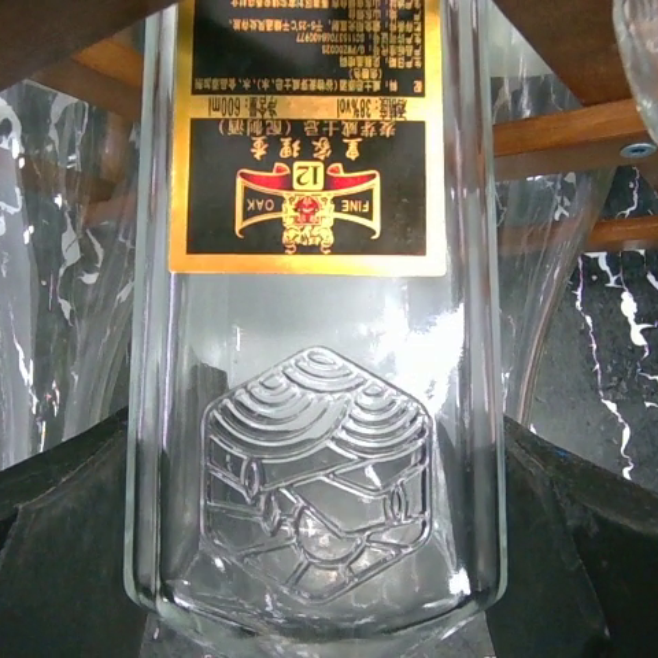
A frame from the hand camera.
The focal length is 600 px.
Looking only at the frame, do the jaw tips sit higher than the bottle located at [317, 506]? Yes.
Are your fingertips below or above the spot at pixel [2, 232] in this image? In the image, the fingertips are below the spot at pixel [2, 232].
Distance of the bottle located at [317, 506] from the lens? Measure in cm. Its depth is about 9.5 centimeters.
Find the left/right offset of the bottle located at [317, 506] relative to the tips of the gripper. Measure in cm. 0.1 centimeters to the right, roughly.
